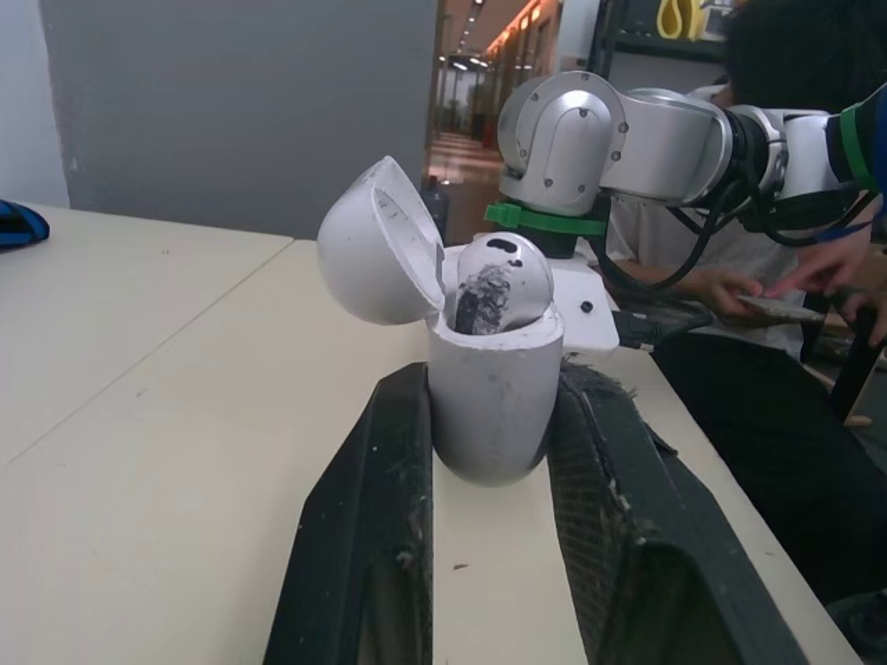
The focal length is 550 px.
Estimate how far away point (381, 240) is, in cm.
7.6
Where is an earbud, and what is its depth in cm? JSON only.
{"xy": [506, 283], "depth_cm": 7.7}
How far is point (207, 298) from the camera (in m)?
0.49
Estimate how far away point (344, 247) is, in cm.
7.8
